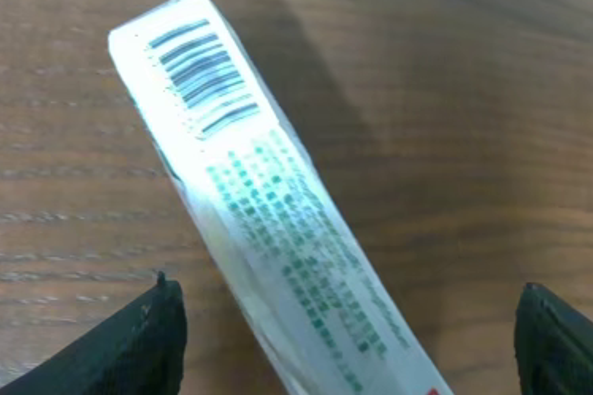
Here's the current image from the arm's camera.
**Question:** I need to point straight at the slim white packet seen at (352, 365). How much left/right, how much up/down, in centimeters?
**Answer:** Right: 0.1 cm / down: 0.8 cm.

